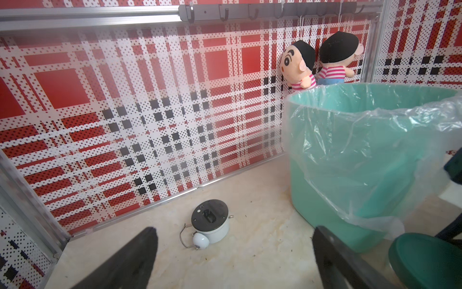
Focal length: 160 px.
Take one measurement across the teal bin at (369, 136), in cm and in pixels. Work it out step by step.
Physical size ≈ 31.2 cm
Edges: (372, 83), (372, 246)
Apparent size = 246 − 83 = 163 px
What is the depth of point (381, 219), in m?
0.242
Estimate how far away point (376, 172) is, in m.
0.214
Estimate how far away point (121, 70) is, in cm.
38.8
